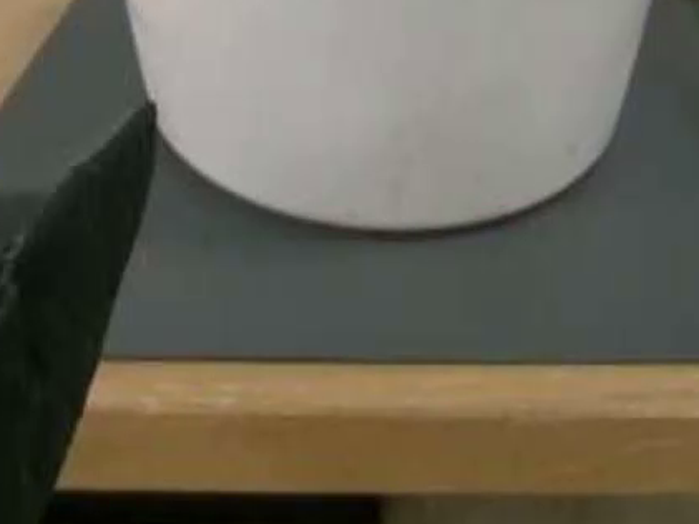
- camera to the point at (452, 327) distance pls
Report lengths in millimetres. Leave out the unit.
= 237
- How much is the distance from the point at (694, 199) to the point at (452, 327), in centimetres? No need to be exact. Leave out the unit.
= 11
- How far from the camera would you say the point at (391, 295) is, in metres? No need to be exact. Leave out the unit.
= 0.25
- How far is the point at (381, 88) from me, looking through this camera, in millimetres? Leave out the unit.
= 228
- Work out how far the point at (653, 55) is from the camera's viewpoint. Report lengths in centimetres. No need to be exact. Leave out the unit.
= 36
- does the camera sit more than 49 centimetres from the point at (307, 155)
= No
